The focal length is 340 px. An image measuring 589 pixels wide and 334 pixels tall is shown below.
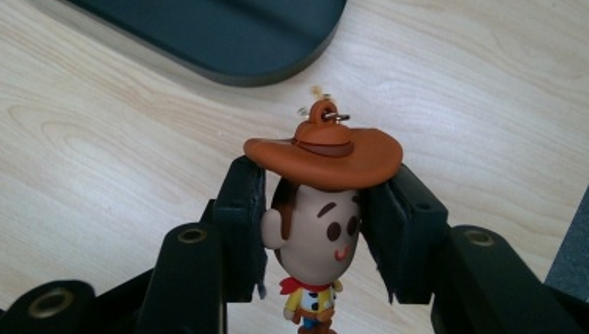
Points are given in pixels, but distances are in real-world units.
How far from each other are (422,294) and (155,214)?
0.224 metres

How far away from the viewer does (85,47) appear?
0.265 metres

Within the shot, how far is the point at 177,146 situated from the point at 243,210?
0.203 meters

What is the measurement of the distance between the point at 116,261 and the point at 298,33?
0.224m

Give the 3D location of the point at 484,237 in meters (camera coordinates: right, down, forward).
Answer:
(0.040, 0.015, 0.072)

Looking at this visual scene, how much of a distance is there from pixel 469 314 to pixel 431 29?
10.23 inches

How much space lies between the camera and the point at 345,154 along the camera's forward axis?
0.294 feet

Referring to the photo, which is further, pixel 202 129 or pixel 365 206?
pixel 202 129

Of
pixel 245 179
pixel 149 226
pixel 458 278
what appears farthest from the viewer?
pixel 149 226

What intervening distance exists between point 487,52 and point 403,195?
0.808 feet

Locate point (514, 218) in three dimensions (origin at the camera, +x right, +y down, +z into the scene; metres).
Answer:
(0.168, 0.040, 0.261)

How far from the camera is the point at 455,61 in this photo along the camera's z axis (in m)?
0.268

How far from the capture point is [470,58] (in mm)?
268

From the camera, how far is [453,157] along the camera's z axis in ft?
0.865

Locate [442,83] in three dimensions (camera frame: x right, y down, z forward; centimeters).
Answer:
(11.5, -6.5, 26.7)

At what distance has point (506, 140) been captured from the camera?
10.43 inches

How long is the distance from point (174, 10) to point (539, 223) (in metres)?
0.327

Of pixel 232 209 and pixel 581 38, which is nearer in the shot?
pixel 232 209

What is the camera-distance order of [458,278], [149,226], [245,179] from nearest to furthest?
[458,278], [245,179], [149,226]

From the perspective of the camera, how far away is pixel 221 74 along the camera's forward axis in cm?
23.8

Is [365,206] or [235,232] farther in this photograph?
[365,206]

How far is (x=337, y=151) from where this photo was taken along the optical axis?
3.50 inches

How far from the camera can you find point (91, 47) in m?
0.265
